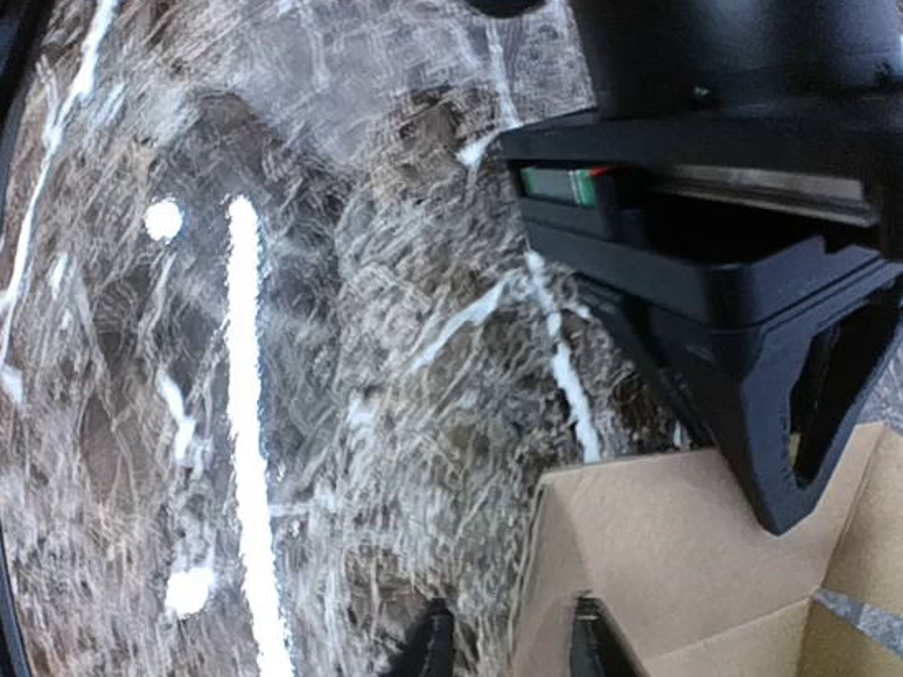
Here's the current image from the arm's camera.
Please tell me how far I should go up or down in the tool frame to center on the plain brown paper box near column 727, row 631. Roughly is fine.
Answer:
Move the gripper 5 centimetres down.
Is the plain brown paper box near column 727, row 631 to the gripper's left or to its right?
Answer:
Pretty sure it's right.
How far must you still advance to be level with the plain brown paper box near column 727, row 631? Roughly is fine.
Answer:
Estimated 3 centimetres.
